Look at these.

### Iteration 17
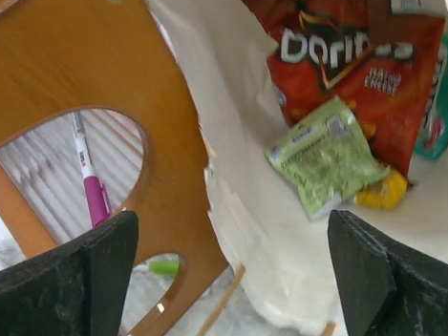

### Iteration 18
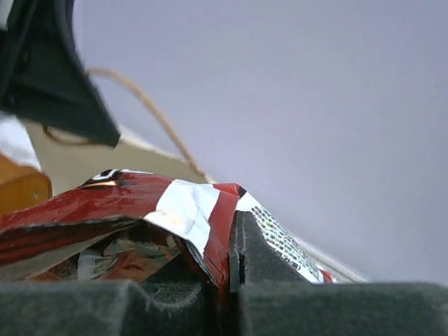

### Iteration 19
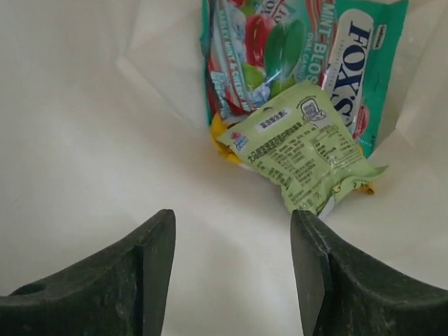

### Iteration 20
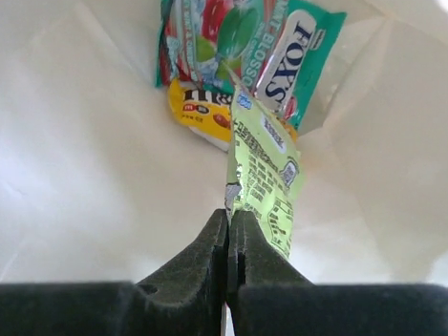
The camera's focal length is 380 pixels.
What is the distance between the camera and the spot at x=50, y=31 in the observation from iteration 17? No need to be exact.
0.15 meters.
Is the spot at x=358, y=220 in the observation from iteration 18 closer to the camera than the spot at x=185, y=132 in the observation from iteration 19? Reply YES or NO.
NO.
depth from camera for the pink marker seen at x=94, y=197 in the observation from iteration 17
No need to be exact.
0.27 meters.
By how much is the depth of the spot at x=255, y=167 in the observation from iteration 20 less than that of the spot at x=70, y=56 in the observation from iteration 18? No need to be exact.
0.10 meters.
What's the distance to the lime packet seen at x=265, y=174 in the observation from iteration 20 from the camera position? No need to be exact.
0.17 meters.
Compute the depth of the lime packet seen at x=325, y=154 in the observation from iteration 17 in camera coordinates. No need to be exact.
0.34 meters.
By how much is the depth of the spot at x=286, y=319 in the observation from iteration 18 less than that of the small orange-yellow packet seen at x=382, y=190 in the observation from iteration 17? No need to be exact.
0.29 meters.
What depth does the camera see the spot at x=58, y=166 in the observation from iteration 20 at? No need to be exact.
0.28 meters.
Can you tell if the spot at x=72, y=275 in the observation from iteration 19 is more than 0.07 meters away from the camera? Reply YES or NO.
YES.
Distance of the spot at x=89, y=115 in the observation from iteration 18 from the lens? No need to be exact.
0.28 meters.
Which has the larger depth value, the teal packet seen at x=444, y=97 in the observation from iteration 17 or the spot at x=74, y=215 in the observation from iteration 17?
The spot at x=74, y=215 in the observation from iteration 17.
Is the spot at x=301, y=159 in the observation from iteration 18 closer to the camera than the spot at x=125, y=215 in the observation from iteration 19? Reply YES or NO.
NO.
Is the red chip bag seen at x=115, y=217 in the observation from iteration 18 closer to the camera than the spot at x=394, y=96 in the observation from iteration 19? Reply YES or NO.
YES.
